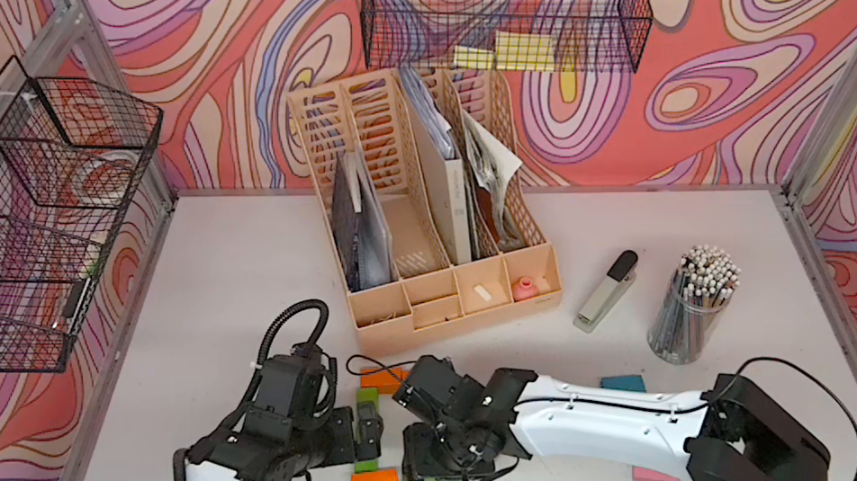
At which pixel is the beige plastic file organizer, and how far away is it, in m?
(435, 221), 1.058 m
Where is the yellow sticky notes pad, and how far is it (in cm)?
(528, 52), 84.1 cm
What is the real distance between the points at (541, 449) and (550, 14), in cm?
68.9
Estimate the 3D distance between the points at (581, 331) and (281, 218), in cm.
59.4
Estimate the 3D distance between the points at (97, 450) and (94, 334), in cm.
19.5
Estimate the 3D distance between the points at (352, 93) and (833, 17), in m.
0.74
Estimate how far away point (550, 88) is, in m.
1.12
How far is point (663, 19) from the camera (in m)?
1.02
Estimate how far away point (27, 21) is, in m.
0.88
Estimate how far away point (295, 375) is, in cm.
66.0
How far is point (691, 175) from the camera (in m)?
1.26
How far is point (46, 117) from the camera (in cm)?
85.8
